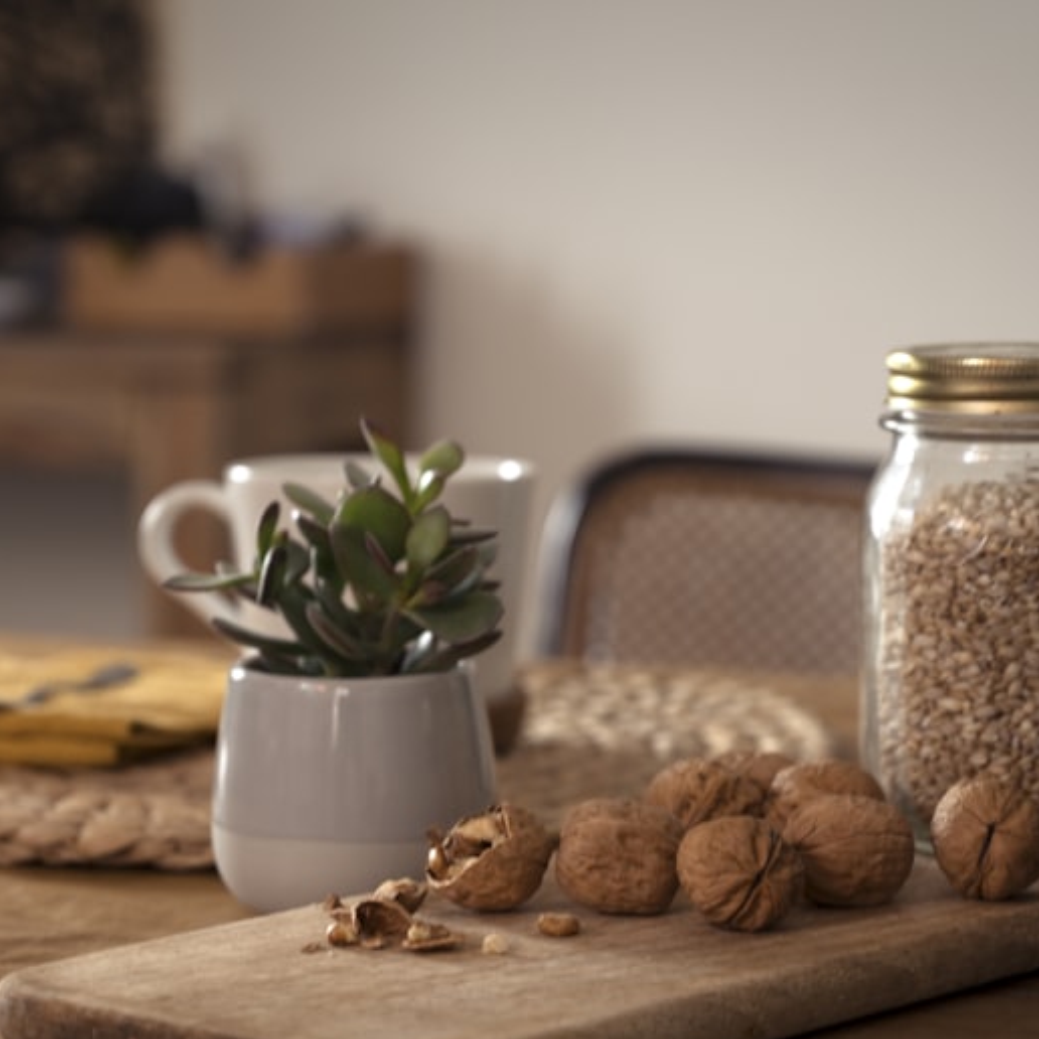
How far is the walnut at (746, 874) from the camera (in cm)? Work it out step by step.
Edges: (677, 874), (802, 874)
Real size ≈ 4.2 cm
Apparent size = 802 - 677 = 125 px
Focal length ≈ 2440 px
Depth = focal length * real size / apparent size = 2440 * 4.2 / 125 = 82.0 cm
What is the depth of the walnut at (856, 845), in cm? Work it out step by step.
Edges: (783, 836), (912, 836)
Real size ≈ 4.5 cm
Apparent size = 912 - 783 = 129 px
Depth = focal length * real size / apparent size = 2440 * 4.5 / 129 = 85.1 cm
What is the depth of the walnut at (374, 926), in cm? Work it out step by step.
Edges: (327, 923), (412, 926)
Real size ≈ 2.8 cm
Apparent size = sqrt((412 - 327)^2 + (926 - 923)^2) = 85 px
Depth = focal length * real size / apparent size = 2440 * 2.8 / 85 = 80.4 cm
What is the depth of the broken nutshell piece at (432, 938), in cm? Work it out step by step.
Edges: (403, 932), (463, 947)
Real size ≈ 2.0 cm
Apparent size = sqrt((463 - 403)^2 + (947 - 932)^2) = 62 px
Depth = focal length * real size / apparent size = 2440 * 2.0 / 62 = 78.7 cm
